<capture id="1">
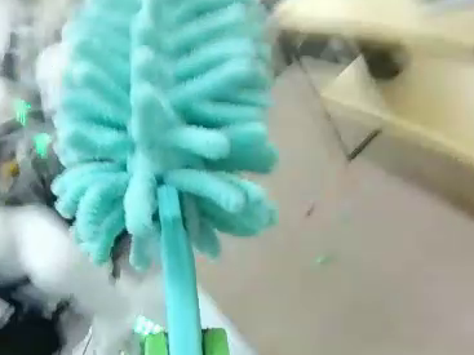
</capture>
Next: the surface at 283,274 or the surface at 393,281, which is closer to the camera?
the surface at 393,281
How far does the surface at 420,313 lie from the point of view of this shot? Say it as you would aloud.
sixty-one centimetres
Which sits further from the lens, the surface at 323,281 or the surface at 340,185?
the surface at 340,185
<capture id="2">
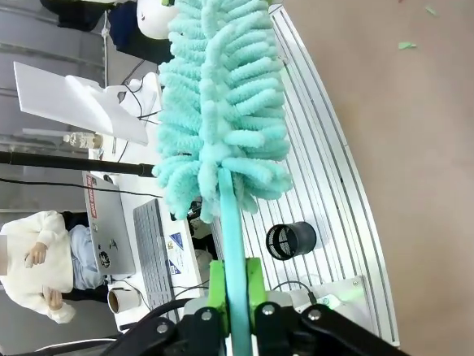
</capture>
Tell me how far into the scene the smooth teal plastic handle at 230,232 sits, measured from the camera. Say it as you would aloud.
fifteen centimetres
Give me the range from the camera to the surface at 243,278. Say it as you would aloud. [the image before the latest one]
eighty-three centimetres
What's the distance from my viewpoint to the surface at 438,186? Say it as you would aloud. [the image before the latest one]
seventy-four centimetres
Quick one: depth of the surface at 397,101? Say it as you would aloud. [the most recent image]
forty-four centimetres
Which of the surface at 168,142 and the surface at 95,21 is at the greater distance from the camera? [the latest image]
the surface at 95,21
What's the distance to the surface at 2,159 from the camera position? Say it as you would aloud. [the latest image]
thirty-one centimetres
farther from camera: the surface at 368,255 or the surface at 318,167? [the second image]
the surface at 318,167
